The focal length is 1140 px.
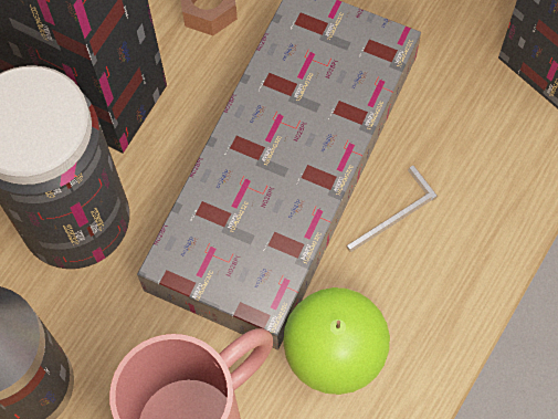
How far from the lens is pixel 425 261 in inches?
29.95

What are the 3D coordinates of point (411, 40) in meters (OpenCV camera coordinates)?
(0.091, -0.116, 0.783)

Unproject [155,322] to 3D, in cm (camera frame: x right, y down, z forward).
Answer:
(-8.1, 7.4, 74.8)

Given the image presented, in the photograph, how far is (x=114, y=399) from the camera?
0.627 meters

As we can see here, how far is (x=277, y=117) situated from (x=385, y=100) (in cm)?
7.3

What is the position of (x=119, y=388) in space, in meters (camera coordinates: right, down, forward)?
(-0.090, 0.101, 0.641)

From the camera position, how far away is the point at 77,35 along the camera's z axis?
65.1 cm

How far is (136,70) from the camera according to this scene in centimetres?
74.6

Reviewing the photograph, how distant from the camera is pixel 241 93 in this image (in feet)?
2.526

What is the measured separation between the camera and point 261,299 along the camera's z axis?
71.5cm

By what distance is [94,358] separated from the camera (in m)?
0.739

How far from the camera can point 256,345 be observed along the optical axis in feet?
2.162

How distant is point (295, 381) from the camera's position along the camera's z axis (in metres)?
0.731

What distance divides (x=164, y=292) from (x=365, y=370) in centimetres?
14.2
